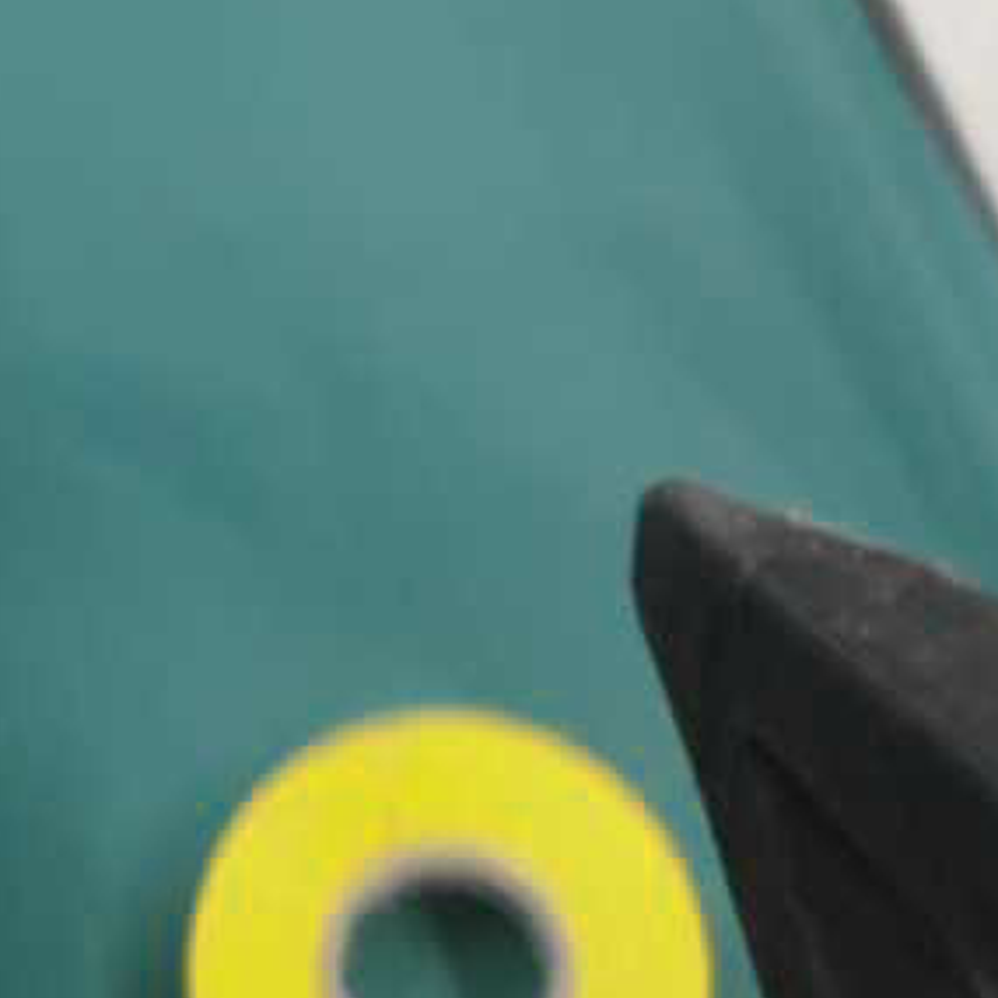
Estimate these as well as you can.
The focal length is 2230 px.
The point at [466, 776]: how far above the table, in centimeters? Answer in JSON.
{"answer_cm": 1.9}
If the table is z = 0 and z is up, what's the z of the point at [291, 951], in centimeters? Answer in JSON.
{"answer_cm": 1.8}
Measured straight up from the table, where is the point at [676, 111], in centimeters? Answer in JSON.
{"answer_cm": 0.0}
